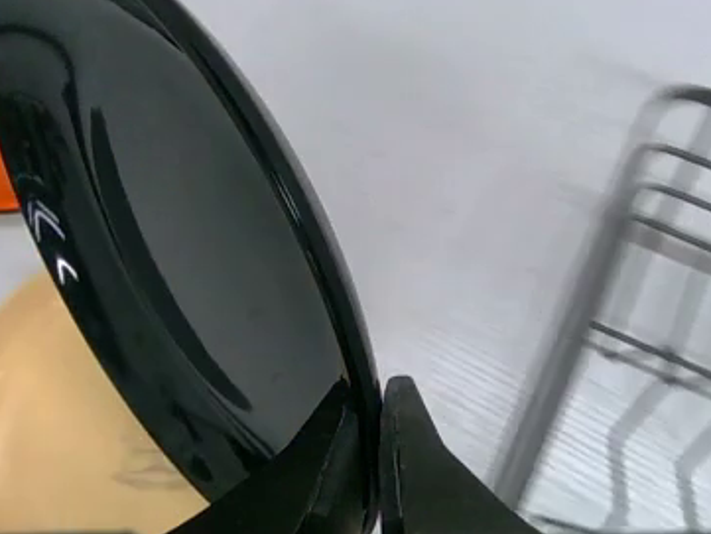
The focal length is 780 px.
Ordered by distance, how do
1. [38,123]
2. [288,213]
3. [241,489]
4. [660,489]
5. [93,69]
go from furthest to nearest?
[660,489]
[38,123]
[93,69]
[288,213]
[241,489]

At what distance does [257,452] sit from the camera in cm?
18.9

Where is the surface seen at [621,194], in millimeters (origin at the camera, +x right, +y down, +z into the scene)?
(142, -39, 409)

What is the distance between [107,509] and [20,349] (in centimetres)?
9.1

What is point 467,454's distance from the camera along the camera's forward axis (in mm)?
376

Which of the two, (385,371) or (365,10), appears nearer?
(385,371)

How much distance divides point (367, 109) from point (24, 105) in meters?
0.264

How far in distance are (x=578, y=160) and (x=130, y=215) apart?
0.293 m

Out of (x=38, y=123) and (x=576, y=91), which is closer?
(x=38, y=123)

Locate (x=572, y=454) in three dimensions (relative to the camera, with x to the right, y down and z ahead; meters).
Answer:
(0.106, 0.092, 0.373)

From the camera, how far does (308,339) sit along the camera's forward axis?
0.152m

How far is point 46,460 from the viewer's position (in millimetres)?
385

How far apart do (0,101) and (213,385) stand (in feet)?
0.281

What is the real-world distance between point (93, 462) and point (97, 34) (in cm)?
28.2

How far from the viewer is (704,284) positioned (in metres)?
0.392

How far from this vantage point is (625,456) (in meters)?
0.370

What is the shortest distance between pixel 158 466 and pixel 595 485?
0.699ft

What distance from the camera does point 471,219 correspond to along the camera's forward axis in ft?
1.346

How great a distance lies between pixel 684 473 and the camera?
36.6cm

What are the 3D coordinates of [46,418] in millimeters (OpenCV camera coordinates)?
(-152, 75, 391)

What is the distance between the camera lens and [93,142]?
0.578 ft

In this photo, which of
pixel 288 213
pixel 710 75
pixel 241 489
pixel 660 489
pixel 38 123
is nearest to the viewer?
pixel 241 489

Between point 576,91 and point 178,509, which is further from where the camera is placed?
point 576,91
